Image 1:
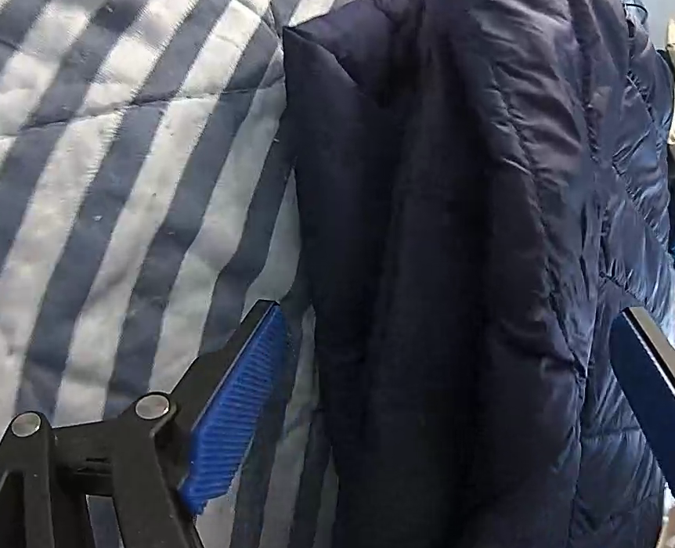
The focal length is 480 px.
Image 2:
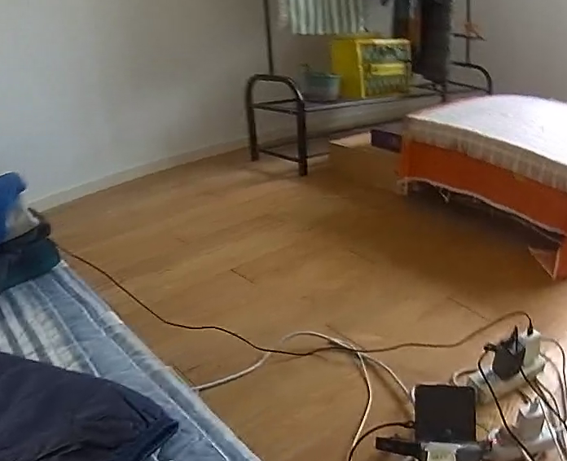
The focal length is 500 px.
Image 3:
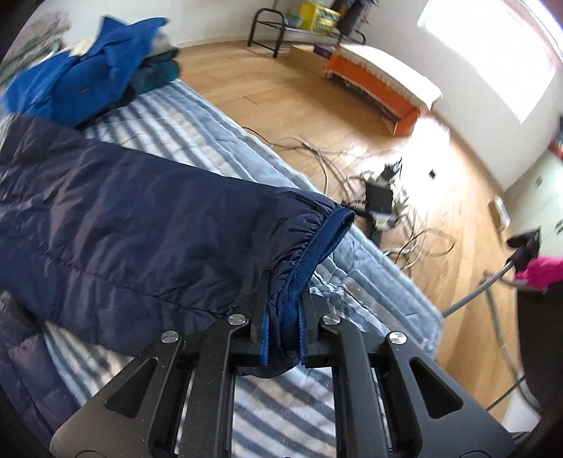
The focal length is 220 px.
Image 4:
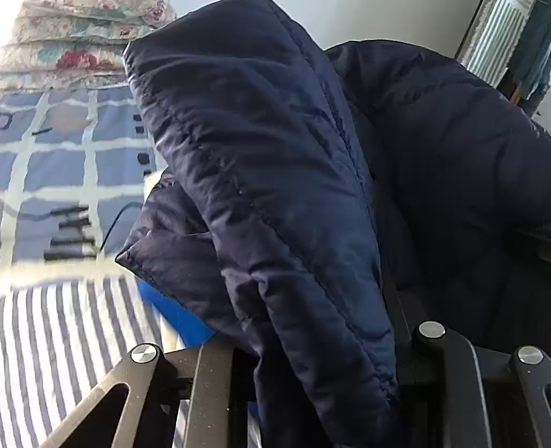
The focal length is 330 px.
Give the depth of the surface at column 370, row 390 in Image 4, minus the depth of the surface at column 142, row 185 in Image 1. -0.069 meters
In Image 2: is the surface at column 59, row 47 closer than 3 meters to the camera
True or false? true
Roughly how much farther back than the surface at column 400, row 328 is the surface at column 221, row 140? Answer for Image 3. around 0.067 meters
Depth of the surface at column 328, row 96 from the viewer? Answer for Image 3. around 1.227 meters
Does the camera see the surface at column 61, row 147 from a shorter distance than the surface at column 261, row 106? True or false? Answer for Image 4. false
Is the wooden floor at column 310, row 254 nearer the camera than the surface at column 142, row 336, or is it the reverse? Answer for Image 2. the surface at column 142, row 336
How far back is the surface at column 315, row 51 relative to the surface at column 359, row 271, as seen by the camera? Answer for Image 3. around 1.124 meters
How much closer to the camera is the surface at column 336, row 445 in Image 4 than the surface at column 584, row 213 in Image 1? 0.079 meters
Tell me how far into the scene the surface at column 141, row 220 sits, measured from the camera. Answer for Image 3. around 0.158 meters
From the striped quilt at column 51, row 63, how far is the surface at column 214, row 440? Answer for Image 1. around 0.105 meters
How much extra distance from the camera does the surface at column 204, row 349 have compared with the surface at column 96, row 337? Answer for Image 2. around 0.502 meters
